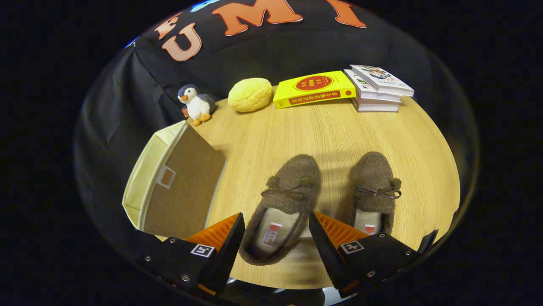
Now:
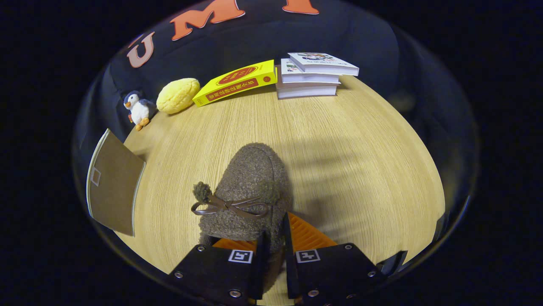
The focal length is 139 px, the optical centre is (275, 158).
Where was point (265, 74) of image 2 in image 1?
[347, 88]
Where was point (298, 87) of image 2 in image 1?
[372, 102]
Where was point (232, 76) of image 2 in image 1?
[309, 83]
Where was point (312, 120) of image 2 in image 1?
[388, 134]
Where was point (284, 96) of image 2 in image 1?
[362, 110]
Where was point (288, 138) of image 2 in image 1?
[376, 148]
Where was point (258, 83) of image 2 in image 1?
[341, 95]
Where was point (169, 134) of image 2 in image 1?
[251, 132]
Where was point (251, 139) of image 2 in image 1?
[350, 146]
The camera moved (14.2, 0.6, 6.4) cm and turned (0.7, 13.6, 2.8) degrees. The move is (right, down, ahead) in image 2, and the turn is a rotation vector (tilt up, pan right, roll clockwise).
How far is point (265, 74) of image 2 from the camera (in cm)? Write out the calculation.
Same point in image 1: (347, 88)
Lens distortion: too large to triangulate
Estimated depth: about 28.7 cm
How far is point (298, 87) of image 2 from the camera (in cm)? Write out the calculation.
Same point in image 1: (372, 102)
Lens distortion: too large to triangulate
Estimated depth: about 29.7 cm
